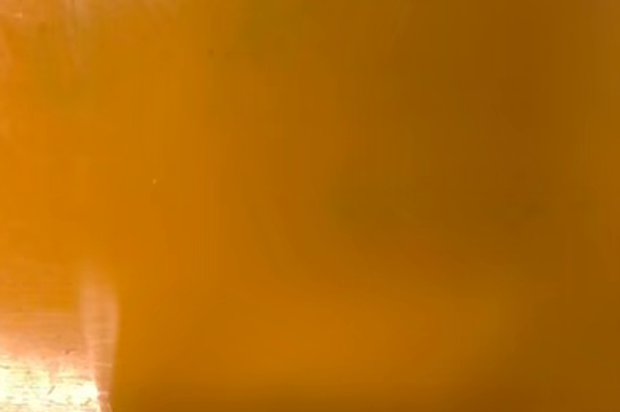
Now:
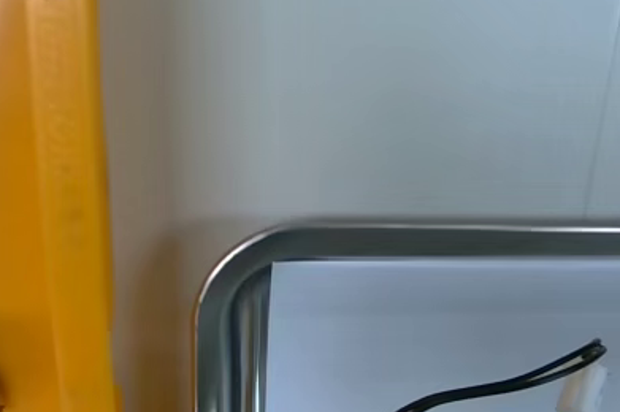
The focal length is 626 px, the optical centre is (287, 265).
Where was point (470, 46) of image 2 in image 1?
out of view
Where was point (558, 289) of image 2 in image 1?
out of view
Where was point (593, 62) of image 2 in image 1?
out of view
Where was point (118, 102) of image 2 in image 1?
out of view
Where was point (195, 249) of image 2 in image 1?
out of view
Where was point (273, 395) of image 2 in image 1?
out of view
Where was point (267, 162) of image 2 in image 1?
out of view
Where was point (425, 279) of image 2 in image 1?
out of view
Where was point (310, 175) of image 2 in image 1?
out of view
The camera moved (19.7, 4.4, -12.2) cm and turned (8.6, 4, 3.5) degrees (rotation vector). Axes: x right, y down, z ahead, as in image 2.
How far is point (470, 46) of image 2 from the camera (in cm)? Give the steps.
Match in image 1: out of view, so can't triangulate
Depth by eye ~ 24.0 cm
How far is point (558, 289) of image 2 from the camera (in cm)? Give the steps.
Match in image 1: out of view, so can't triangulate
Depth by eye ~ 27.6 cm
